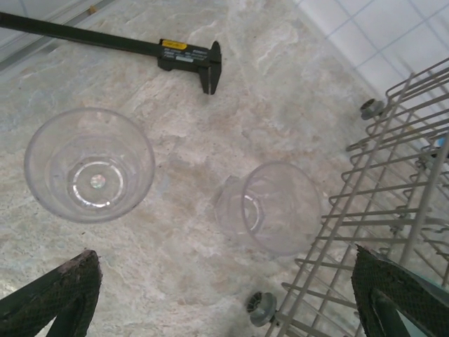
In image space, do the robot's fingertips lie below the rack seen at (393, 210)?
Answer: Yes.
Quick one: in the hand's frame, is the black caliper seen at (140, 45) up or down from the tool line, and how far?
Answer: 55 mm up.
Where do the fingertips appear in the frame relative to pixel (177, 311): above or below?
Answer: Above.
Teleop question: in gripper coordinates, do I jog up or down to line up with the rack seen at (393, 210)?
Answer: Down.
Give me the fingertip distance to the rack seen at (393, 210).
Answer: 376 mm.
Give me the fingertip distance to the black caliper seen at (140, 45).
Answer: 292 mm.
